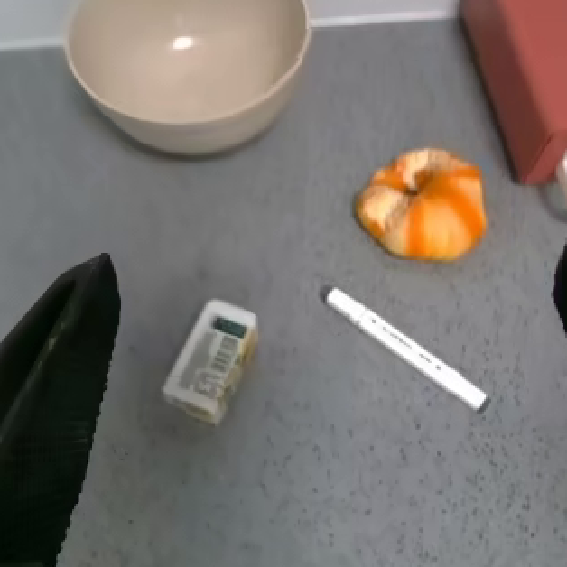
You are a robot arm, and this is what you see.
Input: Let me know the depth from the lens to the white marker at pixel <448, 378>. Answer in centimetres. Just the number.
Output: 43.7
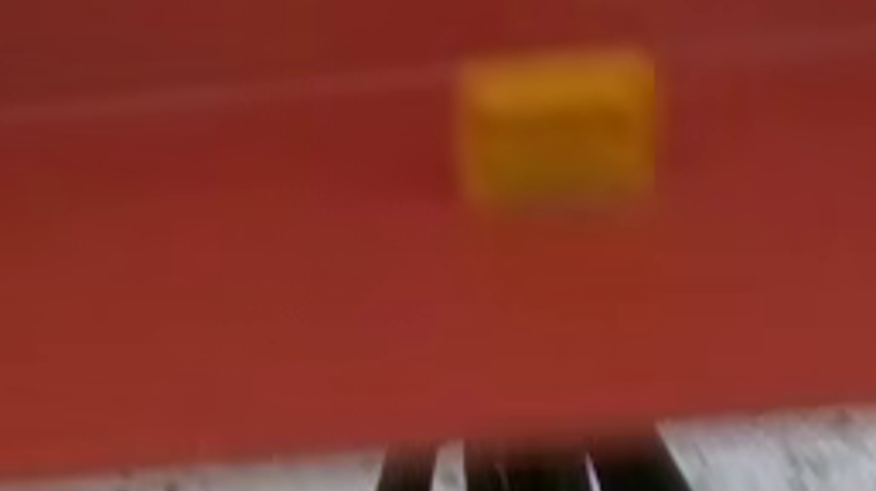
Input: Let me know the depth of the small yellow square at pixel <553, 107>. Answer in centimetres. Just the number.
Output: 8.0
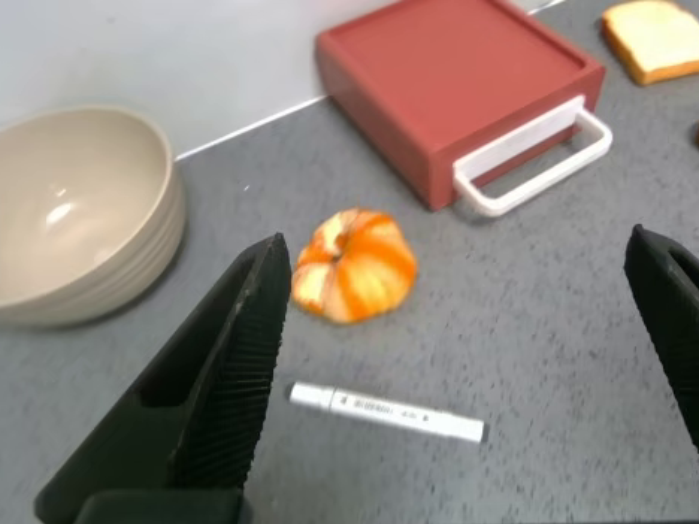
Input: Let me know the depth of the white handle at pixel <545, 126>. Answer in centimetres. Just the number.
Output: 44.3
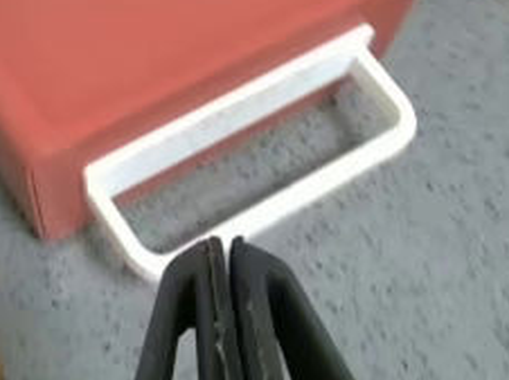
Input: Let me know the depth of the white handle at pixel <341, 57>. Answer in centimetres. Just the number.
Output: 32.9
